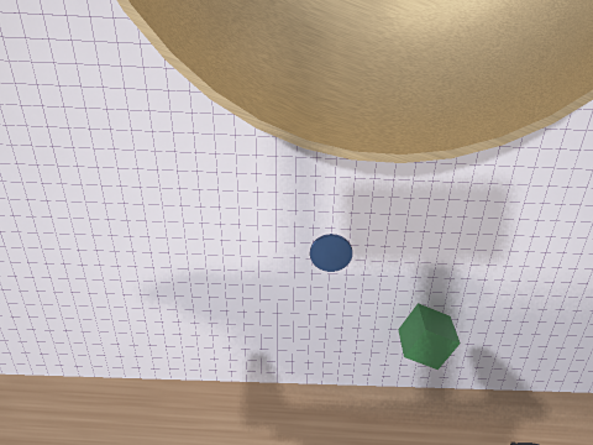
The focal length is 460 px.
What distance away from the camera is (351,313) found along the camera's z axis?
23.8cm

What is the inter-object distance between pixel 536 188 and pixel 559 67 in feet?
0.224

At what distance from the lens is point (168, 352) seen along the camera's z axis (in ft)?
0.843

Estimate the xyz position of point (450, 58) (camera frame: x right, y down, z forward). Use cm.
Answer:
(5.5, -5.8, 16.1)

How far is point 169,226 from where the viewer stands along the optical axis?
0.715 ft

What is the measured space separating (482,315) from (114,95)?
20.3 centimetres

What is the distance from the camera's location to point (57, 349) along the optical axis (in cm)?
25.9

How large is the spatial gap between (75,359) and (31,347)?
24 millimetres

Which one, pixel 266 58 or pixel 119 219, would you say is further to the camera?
pixel 119 219

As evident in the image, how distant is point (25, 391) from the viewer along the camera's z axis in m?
0.278

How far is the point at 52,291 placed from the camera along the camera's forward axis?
0.786ft

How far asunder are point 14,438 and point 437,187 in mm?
301

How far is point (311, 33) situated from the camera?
0.163m

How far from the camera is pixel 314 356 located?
0.254m

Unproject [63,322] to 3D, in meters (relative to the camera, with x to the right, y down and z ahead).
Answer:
(-0.122, 0.052, 0.249)

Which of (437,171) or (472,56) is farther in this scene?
(437,171)
